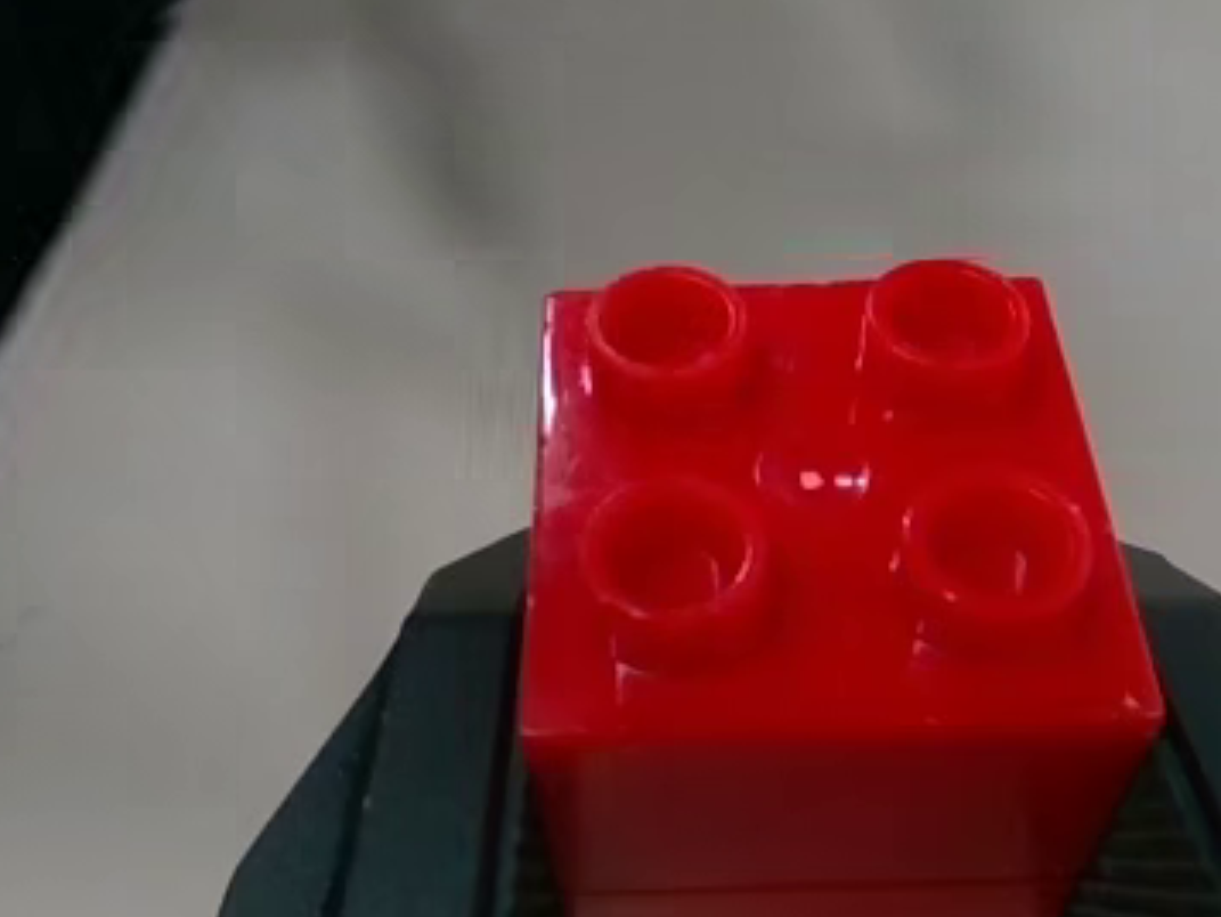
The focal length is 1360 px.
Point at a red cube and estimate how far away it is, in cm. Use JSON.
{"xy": [836, 648], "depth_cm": 6.8}
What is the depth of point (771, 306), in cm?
8.3
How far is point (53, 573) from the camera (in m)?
0.153
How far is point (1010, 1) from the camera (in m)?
0.228
